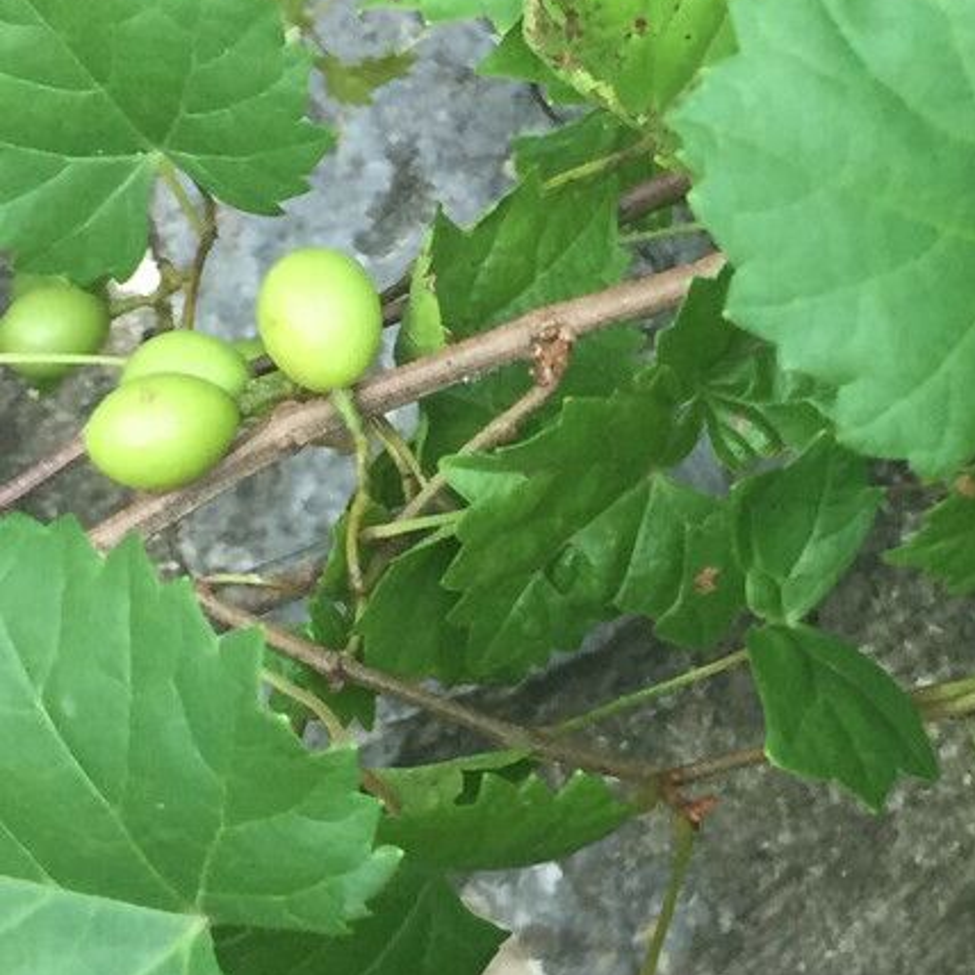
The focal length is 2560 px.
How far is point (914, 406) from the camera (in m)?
0.25
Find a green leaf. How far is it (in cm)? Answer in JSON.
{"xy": [971, 146], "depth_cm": 25.1}
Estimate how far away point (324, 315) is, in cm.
27.6
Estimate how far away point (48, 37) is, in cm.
28.2
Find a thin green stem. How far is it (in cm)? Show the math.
Pixel: (358, 495)
Edge pixels: (349, 388), (358, 616)
Span in pixels = √((358 - 349)² + (616 - 388)²) = 228 px
Real span ≈ 2.5 cm
Distance = focal length · real span / span in pixels = 2560 · 2.5 / 228 = 28.1 cm
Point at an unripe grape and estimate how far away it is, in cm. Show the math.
Pixel: (160, 431)
Edge pixels: (87, 449), (235, 411)
Span in pixels = √((235 - 87)² + (449 - 411)²) = 153 px
Real span ≈ 1.6 cm
Distance = focal length · real span / span in pixels = 2560 · 1.6 / 153 = 26.8 cm
